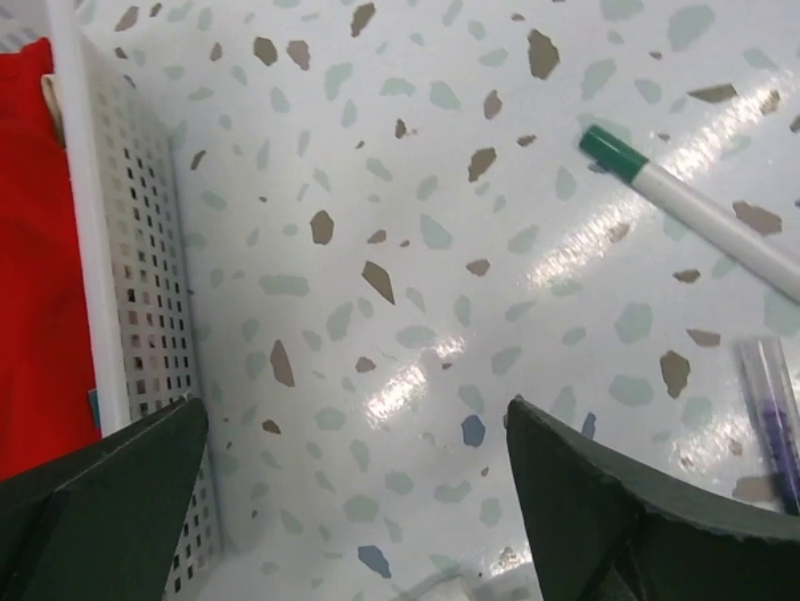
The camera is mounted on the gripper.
Depth-wise, along the approach, the pale green marker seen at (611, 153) lies in front of the fingers by 13 cm.
Looking through the camera, the white basket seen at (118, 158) is about 24 cm away.
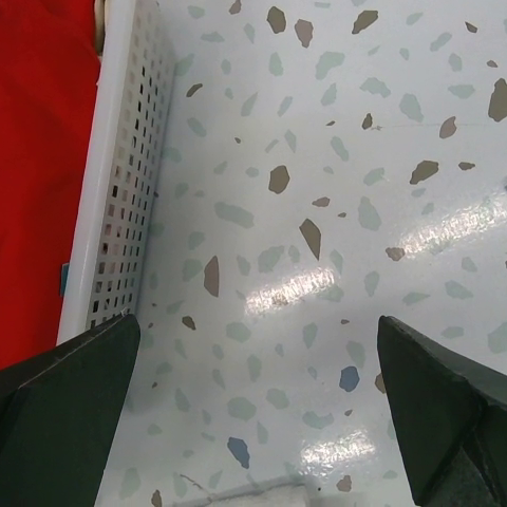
Depth-wise, along the approach, the white basket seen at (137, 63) lies in front of the fingers by 15 cm.
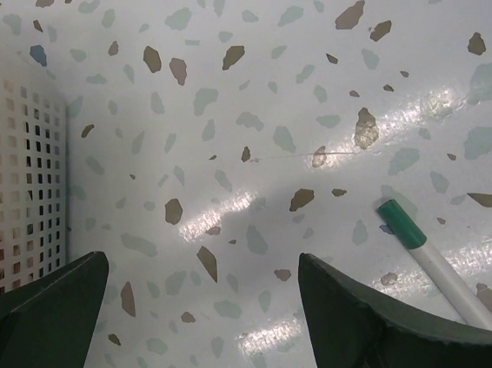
Depth-wise, along the approach, the green cap lies in front of the fingers by 5 cm.
